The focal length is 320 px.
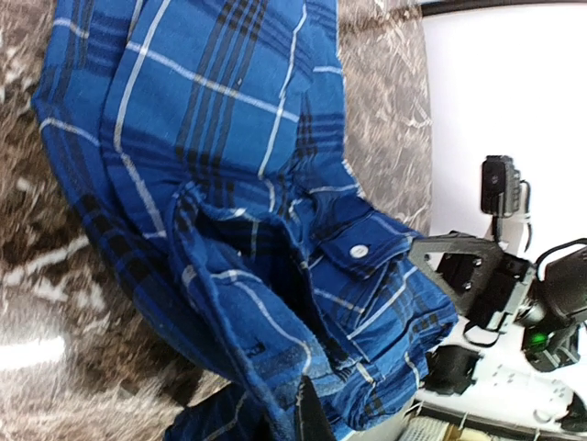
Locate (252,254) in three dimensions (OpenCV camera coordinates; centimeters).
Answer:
(-2.0, 2.0, 19.2)

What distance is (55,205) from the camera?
132 mm

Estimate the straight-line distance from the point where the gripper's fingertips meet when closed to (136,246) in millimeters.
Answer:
97

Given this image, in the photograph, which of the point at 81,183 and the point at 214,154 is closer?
the point at 81,183

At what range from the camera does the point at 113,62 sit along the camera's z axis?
0.453 ft

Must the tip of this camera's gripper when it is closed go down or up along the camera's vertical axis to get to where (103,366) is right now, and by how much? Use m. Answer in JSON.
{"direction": "down", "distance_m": 0.032}

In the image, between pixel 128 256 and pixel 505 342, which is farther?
pixel 505 342

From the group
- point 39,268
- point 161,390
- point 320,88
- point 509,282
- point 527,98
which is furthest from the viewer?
point 527,98

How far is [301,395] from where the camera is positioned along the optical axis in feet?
0.253

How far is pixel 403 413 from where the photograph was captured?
0.645 metres

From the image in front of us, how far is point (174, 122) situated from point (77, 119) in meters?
0.056

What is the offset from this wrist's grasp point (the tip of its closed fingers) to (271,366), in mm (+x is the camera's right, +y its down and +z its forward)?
(-7, -5, 7)

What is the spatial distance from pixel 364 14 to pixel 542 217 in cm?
53.0

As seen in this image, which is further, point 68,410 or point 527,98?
point 527,98

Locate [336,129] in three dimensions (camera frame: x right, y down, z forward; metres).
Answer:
(0.047, -0.087, 0.285)

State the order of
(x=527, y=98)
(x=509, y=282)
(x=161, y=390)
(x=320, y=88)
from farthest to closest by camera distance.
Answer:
(x=527, y=98) > (x=320, y=88) > (x=509, y=282) > (x=161, y=390)

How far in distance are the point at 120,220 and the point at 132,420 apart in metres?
0.137

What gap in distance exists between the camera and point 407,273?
0.675ft

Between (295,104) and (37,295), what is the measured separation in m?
0.217

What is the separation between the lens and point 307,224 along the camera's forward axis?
9.87 inches

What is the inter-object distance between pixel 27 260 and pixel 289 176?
7.58 inches

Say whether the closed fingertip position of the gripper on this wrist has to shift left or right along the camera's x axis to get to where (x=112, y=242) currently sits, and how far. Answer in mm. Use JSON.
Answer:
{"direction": "left", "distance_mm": 86}

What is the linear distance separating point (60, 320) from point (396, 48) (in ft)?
1.791

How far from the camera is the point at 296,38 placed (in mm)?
227

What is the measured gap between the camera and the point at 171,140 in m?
0.168

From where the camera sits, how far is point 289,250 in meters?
0.204

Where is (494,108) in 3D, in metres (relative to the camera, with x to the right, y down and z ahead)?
(0.460, -0.247, 0.556)
